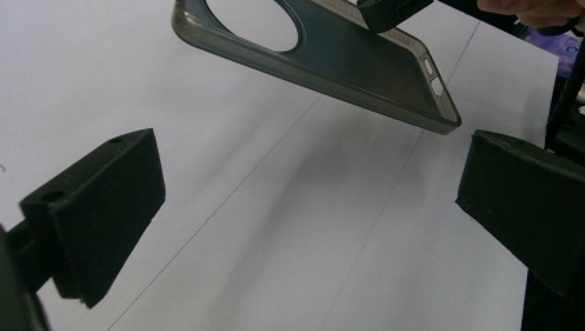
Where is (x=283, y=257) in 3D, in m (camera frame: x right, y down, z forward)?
(-0.006, 0.057, 0.186)

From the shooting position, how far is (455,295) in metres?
0.195

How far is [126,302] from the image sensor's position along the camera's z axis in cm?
15.8

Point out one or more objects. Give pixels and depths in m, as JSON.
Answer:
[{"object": "white table", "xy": [290, 233], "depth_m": 0.195}, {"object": "case", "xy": [444, 124], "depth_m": 0.170}]

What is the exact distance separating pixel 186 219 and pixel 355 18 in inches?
6.57

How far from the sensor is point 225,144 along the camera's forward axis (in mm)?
222

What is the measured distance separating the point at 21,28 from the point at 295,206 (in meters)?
0.268

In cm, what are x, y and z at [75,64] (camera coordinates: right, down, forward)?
(-17.2, -8.1, 23.5)

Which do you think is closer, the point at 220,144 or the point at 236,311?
the point at 236,311

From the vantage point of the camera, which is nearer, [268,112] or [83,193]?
[83,193]

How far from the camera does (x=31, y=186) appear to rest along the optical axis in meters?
0.180

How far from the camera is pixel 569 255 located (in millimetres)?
58

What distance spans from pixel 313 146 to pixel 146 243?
0.134 m

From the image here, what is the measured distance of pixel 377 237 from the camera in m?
0.206

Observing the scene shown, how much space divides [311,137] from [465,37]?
27.3cm

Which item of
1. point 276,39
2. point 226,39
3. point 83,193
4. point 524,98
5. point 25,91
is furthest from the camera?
point 524,98

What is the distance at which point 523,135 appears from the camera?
291 mm

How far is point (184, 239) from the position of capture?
0.593 feet
